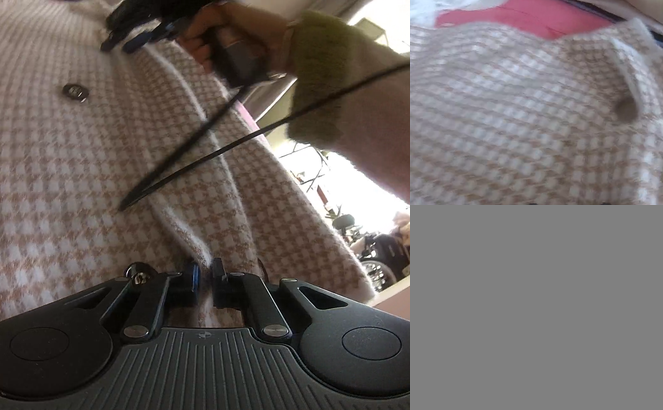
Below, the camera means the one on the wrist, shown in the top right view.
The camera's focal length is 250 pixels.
- Tell me the distance from the camera to the button located at (625, 111). (in inches)
- About 8.3 in.
- Tell me the distance from the viewpoint to the houndstooth cardigan located at (513, 107). (in inches)
- Roughly 8.5 in.
- Tell me the distance from the viewpoint to pixel (455, 192). (in inches)
- It's 6.6 in away.
- Figure out whether pixel (432, 44) or the pink floral bedspread located at (519, 0) is nearer the camera.
- Should be pixel (432, 44).
- I'd like the distance from the camera to pixel (556, 7). (in inches)
- The camera is 14.8 in from pixel (556, 7).
- Judging by depth only, is pixel (493, 162) nearer to the viewer than pixel (478, 113)? Reply YES or NO.
- YES
- Is it the case that pixel (437, 89) is closer to the camera than pixel (553, 161)? Reply YES or NO.
- NO
